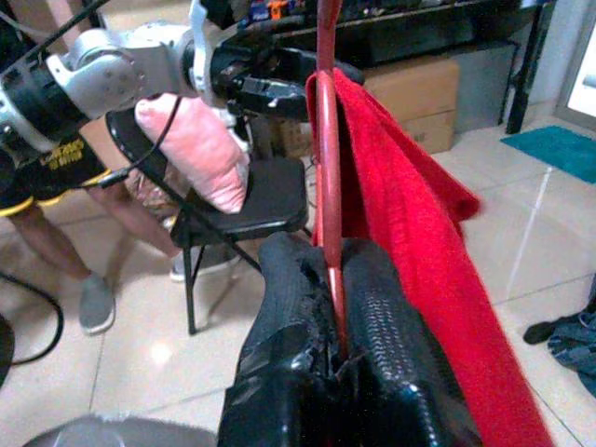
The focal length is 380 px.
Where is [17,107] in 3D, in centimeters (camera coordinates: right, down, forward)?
(-21.4, -8.4, 29.3)

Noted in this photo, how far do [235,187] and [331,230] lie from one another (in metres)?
0.923

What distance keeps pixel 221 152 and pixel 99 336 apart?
2.576 feet

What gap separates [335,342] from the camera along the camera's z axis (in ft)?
0.199

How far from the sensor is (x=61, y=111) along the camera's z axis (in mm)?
303

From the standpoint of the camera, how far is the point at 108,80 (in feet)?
0.992

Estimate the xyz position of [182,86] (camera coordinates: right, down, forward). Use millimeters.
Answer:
(-96, -114, 329)

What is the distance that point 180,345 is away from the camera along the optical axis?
1.162 metres

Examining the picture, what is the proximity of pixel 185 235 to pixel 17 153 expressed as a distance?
2.293 feet

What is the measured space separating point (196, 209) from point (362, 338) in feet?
3.279

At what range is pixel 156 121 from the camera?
83.4 centimetres

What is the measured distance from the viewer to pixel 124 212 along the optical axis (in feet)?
4.149

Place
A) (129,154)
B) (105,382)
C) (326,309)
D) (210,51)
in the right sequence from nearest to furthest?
(326,309), (210,51), (129,154), (105,382)

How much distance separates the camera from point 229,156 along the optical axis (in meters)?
0.954

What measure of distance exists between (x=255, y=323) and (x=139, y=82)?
1.011 feet

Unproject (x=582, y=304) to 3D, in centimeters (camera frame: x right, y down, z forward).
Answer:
(81.3, 24.7, 104.6)

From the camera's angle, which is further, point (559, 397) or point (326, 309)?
point (559, 397)

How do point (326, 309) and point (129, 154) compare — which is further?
point (129, 154)

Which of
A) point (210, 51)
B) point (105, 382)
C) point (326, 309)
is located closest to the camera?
point (326, 309)

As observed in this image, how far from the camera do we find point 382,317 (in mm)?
63

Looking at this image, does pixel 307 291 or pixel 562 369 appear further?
pixel 562 369

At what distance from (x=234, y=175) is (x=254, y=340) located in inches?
37.02

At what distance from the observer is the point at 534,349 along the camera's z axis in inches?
38.50
